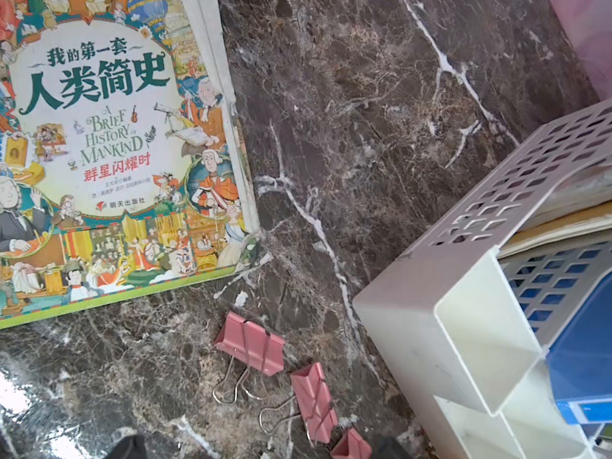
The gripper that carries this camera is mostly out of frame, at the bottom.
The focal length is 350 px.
The planar move that aligns the end effector with the picture book @ 91,143 is 11 centimeters to the left and 5 centimeters up.
The remaining forward travel before the fingers are even with the picture book @ 91,143 is 18 centimeters.
